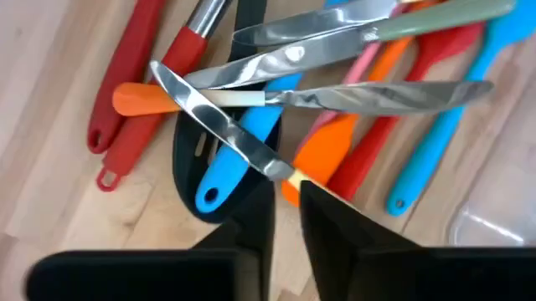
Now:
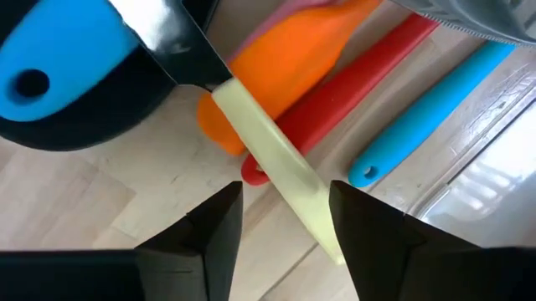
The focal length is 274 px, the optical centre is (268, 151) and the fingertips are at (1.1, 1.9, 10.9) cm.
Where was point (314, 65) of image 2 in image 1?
[340, 149]
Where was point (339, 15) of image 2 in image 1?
[341, 121]
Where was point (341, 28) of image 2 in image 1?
[345, 126]
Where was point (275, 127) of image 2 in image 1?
[325, 188]
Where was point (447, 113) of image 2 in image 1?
[444, 147]
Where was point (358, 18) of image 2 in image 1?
[353, 119]
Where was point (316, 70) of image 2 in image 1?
[340, 152]
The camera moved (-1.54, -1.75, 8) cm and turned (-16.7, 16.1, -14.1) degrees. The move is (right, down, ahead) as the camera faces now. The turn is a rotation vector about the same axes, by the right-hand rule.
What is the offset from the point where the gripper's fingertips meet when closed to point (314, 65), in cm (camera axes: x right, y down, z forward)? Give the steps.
Match in image 1: (340, 149)
Lens distortion: small
Corrected for the turn = (340, 149) rotated by (16.7, -16.1, 14.1) degrees = (271, 77)
Shift in x = 271 − 314 = -43 px
Pixels from centre = 271 − 268 = 3 px
Depth = (focal length × move right − pixels from centre × move ahead) / shift = (274 × (-1.54) − 3 × 8) / (-43) = (-421.96 − 24) / (-43) = -445.96 / (-43) = 10.4 cm
Right of the camera = (x − centre x) × depth / focal length = (314 − 268) × 10.4 / 274 = 1.7 cm
Down from the camera = (y − centre y) × depth / focal length = (65 − 151) × 10.4 / 274 = -3.3 cm
From the fingertips = (right, down, depth) − fingertips = (1.7, -3.3, 10.4) − (1.1, 1.9, 10.9) = (0.6, -5.2, -0.5) cm
Between the fingers? no
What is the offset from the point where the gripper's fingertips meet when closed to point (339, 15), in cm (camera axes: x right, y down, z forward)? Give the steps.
Match in image 1: (341, 121)
Lens distortion: small
Corrected for the turn = (341, 121) rotated by (16.7, -16.1, 14.1) degrees = (280, 49)
Shift in x = 280 − 339 = -59 px
Pixels from centre = 280 − 268 = 12 px
Depth = (focal length × move right − pixels from centre × move ahead) / shift = (274 × (-1.54) − 12 × 8) / (-59) = (-421.96 − 96) / (-59) = -517.96 / (-59) = 8.8 cm
Right of the camera = (x − centre x) × depth / focal length = (339 − 268) × 8.8 / 274 = 2.3 cm
Down from the camera = (y − centre y) × depth / focal length = (15 − 151) × 8.8 / 274 = -4.4 cm
From the fingertips = (right, down, depth) − fingertips = (2.3, -4.4, 8.8) − (1.1, 1.9, 10.9) = (1.2, -6.3, -2.1) cm
Between the fingers? no
